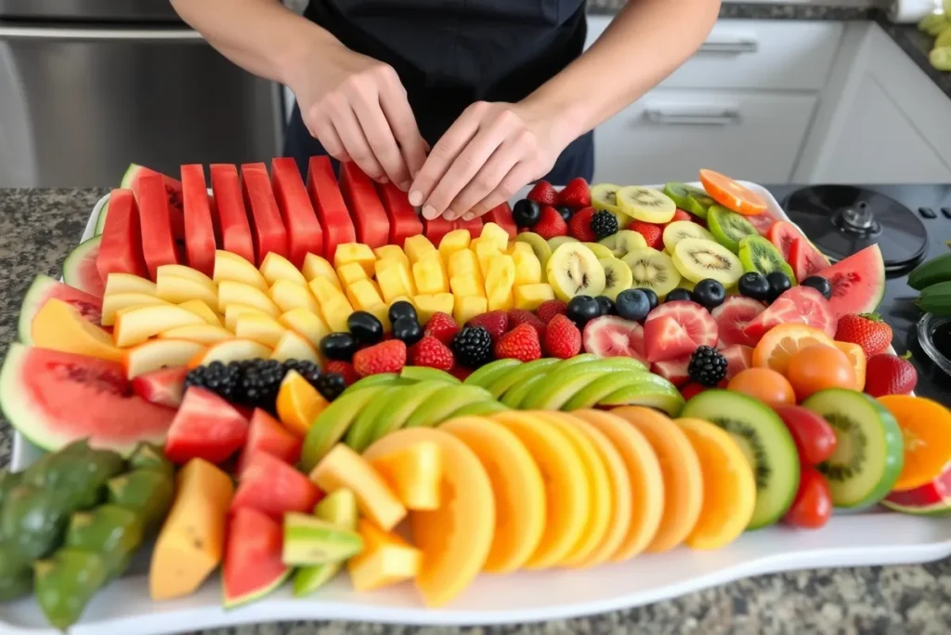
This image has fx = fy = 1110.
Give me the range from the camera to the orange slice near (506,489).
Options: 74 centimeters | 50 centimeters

74 centimeters

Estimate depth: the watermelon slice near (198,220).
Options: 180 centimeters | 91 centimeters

91 centimeters

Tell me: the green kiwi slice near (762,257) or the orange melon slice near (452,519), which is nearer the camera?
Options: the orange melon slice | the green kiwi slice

the orange melon slice

